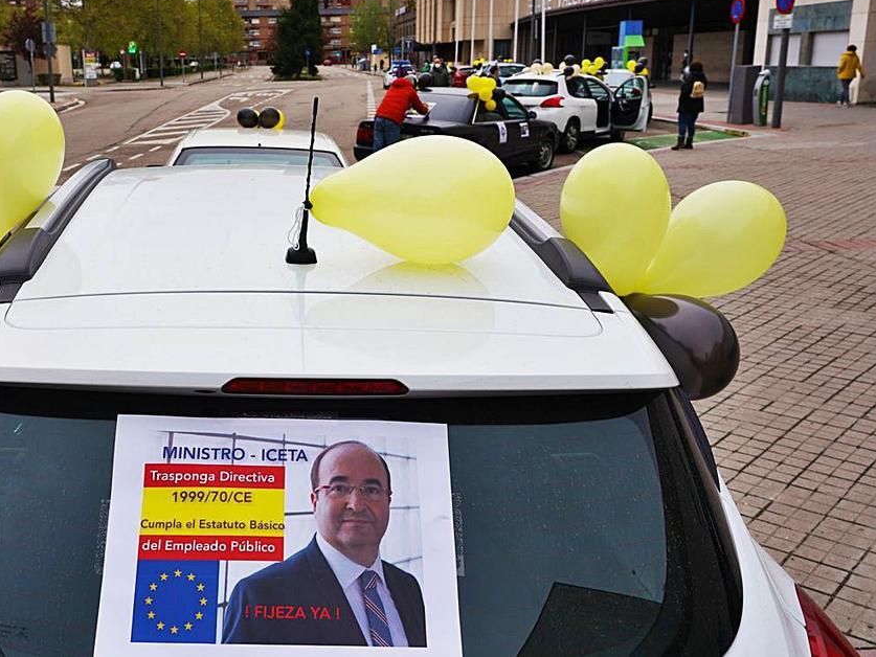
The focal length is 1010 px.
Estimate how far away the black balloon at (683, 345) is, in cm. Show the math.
Opposite edges: (638, 293), (708, 398)
Actual span ≈ 31.7 cm
Apparent span = √((708 − 638)² + (398 − 293)²) = 126 px
Distance = focal length × actual span / apparent span = 1010 × 31.7 / 126 = 254.1 cm
